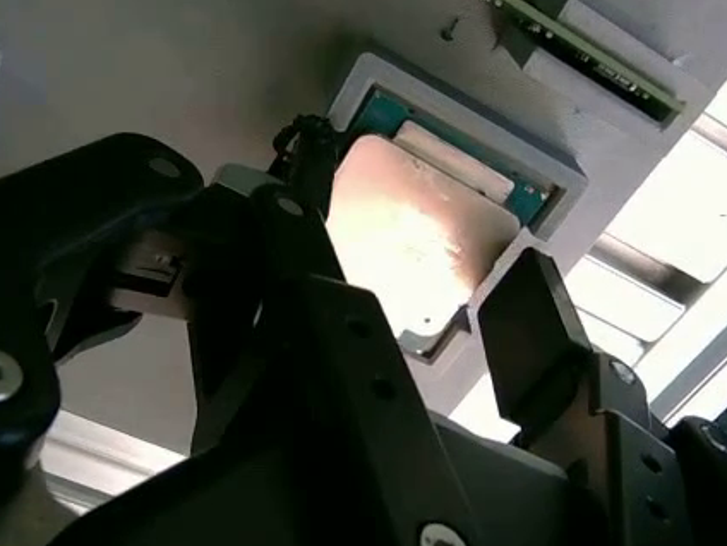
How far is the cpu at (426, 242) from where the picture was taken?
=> 15.2 centimeters
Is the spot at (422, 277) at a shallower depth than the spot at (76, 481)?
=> Yep
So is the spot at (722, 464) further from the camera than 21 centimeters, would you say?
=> Nope
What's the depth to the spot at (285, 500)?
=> 7.3 centimeters
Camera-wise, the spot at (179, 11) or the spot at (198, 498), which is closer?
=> The spot at (198, 498)
